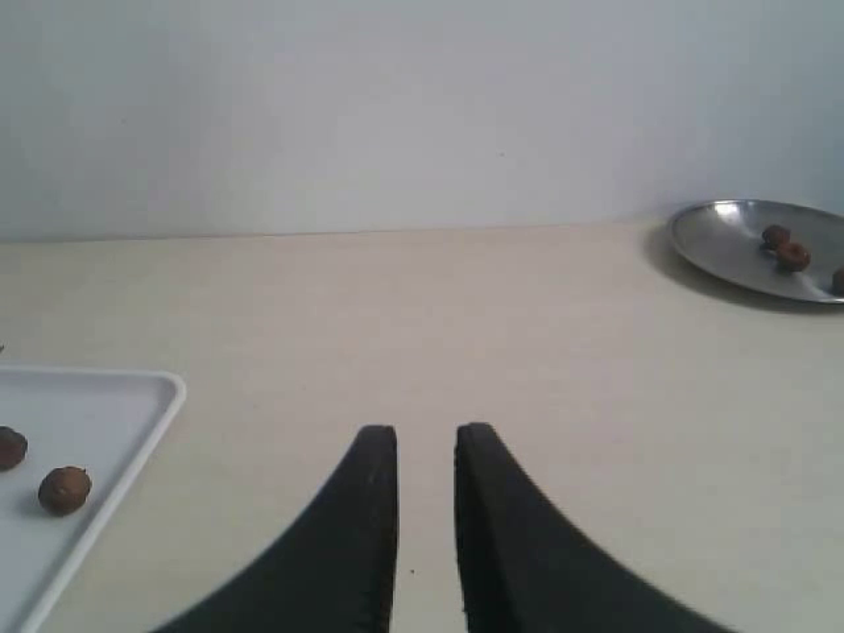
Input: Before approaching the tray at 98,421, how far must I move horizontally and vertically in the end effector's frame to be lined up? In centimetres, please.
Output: left 20.9 cm, down 15.6 cm
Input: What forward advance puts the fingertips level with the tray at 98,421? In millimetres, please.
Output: roughly 274 mm
